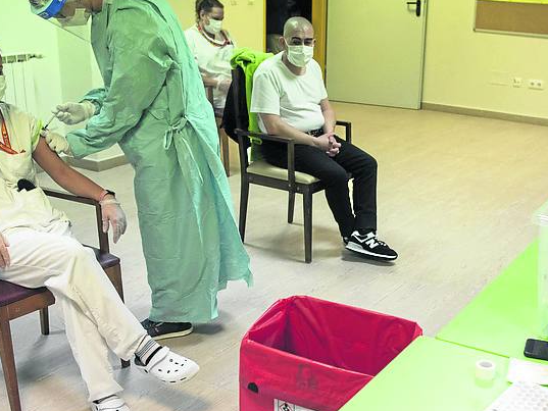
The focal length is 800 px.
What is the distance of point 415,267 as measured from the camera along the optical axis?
374cm

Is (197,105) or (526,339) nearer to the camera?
(526,339)

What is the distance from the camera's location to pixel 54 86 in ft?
17.3

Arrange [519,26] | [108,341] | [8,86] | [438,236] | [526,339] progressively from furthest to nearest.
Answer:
[519,26]
[8,86]
[438,236]
[108,341]
[526,339]

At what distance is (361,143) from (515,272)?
4.28 meters

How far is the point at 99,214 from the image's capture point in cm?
279

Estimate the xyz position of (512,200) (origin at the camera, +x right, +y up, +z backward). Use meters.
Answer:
(1.45, 0.03, -4.74)

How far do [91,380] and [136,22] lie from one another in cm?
117

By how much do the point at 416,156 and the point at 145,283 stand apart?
9.17ft

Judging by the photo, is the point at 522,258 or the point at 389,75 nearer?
the point at 522,258

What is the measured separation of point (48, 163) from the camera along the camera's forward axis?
279 cm

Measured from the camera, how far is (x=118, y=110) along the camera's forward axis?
2769mm

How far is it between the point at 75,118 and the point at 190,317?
0.83 metres

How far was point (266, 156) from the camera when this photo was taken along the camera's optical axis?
3.94 m

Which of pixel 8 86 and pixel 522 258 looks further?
pixel 8 86

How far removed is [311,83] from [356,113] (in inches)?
134

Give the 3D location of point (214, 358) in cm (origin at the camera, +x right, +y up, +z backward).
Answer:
(-21, -55, -293)

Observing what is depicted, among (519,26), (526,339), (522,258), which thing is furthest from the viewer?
(519,26)

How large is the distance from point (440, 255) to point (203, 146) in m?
1.55

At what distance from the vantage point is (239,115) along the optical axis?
396cm

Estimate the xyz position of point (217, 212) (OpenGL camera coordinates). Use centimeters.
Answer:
(-20, -3, -298)

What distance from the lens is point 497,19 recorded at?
688cm

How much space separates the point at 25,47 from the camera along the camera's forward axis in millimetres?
5069
